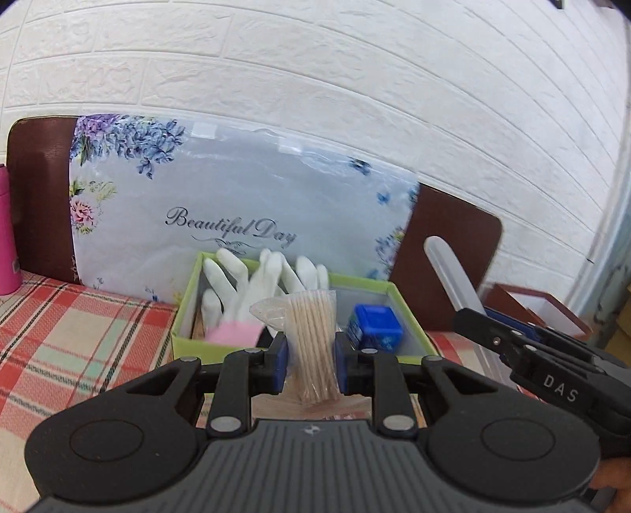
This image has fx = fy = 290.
The straight-line distance between the green box at [189, 294] and the blue case at [377, 326] is nine inches.
The estimated depth of the blue case at [377, 326] from the camera is thirteen inches.
In the real scene, point [512, 394] and point [413, 88] are separated by sixteen inches, point to point.
